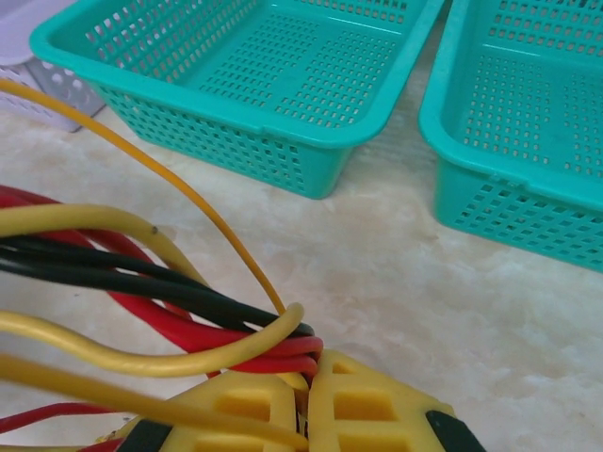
**Question:** in the picture how much farther away the spot at pixel column 335, row 236 is than the spot at pixel column 527, row 374
(in inches) Round it. Answer in a sentence.
**Answer:** I'd say 2 in.

**Question:** Can you tell how far the spot at pixel column 53, row 81 is from the camera, in inches? Round it. Answer in a sentence.
**Answer:** I'd estimate 12 in.

**Question:** Quick one: depth of the spot at pixel column 342, row 411, in inches? Round it. Answer in a sentence.
**Answer:** The spot at pixel column 342, row 411 sits about 3 in away.

